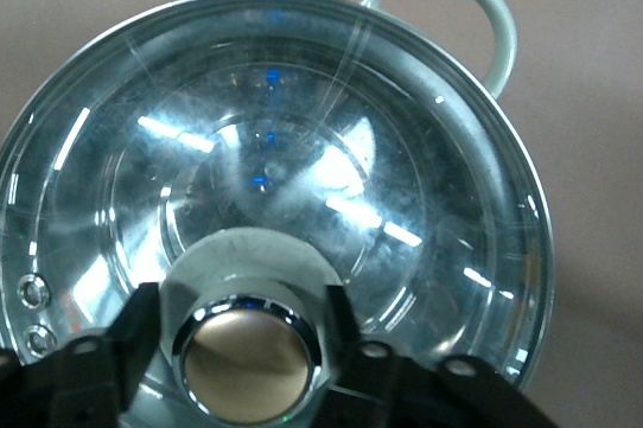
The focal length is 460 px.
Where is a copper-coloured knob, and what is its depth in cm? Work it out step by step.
Location: (246, 363)
Edges: (202, 321), (288, 408)
Size in pixels = sqrt((288 - 202)**2 + (408 - 321)**2) = 122 px
Real size ~ 3.8 cm
Distance = focal length * real size / size in pixels = 460 * 3.8 / 122 = 14.3 cm
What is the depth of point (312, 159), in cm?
21.2
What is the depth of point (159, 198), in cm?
21.6
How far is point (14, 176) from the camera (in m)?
0.190
